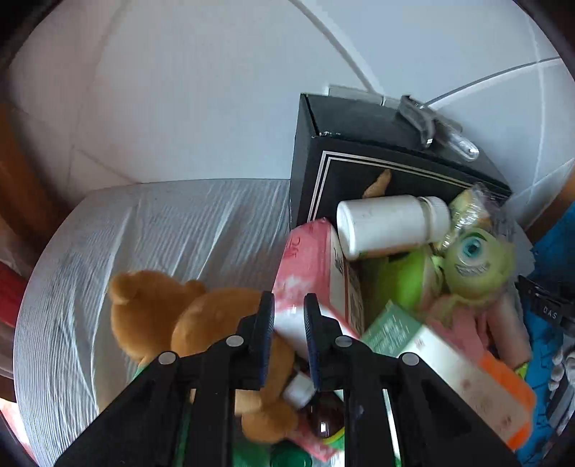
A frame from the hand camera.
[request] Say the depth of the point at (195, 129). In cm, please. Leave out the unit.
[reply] 27.5
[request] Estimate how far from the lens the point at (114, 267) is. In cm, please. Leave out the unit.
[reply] 26.3
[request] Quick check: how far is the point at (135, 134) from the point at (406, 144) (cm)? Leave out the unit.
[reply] 37.1
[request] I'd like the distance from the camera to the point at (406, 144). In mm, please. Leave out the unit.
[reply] 156
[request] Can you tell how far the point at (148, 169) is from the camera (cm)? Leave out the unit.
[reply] 32.3
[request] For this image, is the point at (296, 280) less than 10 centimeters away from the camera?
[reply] No.
